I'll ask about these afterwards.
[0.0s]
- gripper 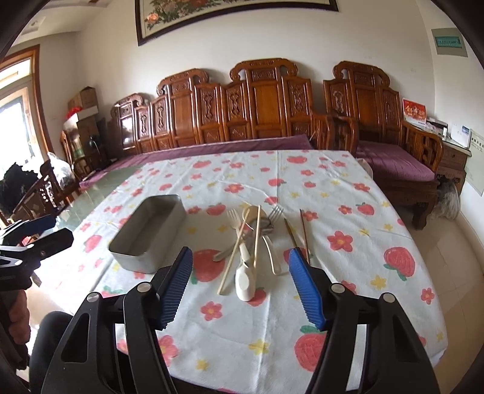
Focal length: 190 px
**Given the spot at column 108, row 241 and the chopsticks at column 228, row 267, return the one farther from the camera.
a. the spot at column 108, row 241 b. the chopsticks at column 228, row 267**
a

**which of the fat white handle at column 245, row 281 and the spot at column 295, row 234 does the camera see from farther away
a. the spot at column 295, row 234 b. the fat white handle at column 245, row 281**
a

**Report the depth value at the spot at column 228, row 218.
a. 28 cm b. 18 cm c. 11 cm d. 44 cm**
d

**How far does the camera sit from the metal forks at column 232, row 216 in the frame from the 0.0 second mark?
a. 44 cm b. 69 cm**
a

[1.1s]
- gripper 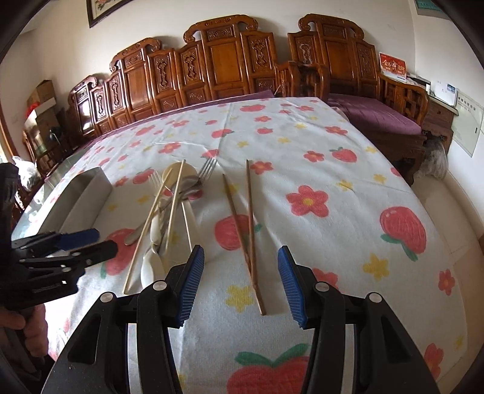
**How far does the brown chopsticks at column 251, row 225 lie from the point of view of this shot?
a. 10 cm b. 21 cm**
b

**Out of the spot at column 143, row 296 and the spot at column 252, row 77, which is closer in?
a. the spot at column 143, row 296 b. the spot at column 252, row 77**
a

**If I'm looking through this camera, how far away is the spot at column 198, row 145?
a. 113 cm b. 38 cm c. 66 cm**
b

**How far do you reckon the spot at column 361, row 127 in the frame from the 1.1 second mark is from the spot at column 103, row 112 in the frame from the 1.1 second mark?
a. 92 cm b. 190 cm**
b

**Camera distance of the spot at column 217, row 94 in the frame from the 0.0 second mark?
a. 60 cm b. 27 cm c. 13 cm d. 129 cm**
d

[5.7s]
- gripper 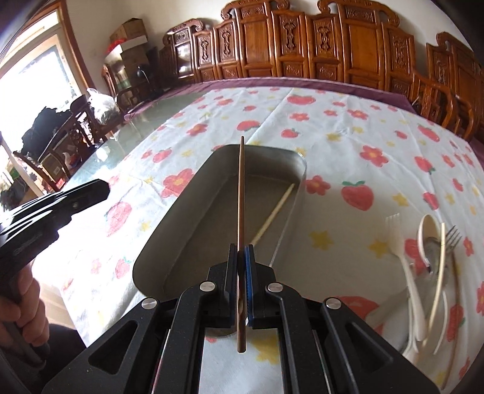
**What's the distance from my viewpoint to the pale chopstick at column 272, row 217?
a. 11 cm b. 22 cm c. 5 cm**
b

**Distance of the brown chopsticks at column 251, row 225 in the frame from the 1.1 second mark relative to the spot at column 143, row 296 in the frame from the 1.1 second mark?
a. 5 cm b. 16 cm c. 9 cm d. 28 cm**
b

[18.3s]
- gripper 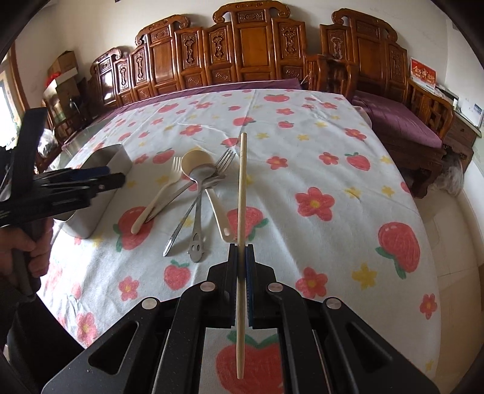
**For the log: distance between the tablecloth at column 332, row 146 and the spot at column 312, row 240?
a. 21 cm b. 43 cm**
a

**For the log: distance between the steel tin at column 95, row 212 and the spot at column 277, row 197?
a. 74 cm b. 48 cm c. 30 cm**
c

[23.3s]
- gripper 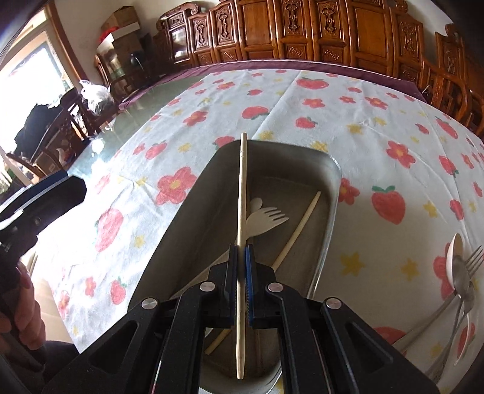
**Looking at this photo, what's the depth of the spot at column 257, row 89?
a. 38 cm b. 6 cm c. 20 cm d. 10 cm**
a

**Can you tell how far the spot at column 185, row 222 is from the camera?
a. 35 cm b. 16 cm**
b

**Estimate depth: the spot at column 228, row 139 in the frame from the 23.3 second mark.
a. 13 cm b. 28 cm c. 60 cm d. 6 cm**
b

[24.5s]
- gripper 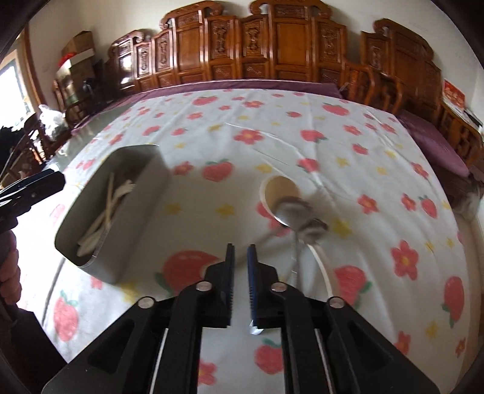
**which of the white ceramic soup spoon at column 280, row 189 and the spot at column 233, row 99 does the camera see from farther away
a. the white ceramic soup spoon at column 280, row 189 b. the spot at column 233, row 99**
b

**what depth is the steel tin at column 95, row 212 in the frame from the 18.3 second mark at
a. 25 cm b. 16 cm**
a

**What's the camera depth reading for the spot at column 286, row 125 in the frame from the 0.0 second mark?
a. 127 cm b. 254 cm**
a

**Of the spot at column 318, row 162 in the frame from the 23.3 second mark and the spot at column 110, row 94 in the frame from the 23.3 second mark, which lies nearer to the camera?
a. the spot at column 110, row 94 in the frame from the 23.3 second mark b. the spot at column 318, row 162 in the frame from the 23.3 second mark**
b

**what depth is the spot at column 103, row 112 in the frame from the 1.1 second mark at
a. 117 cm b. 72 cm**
a

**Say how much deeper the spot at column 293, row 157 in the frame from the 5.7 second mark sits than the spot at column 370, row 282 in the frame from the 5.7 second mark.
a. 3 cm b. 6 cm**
b

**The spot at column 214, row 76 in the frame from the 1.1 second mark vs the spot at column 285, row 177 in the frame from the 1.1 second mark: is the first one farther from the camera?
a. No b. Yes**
b

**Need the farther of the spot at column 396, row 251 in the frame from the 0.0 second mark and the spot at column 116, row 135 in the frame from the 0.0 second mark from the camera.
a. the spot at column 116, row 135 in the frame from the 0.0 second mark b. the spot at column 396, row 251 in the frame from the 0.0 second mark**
a

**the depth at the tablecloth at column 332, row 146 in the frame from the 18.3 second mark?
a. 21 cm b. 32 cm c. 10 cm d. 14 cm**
b

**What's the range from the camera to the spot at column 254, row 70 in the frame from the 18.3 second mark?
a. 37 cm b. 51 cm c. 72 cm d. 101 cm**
d

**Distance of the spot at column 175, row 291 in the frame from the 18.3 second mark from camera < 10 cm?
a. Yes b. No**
b

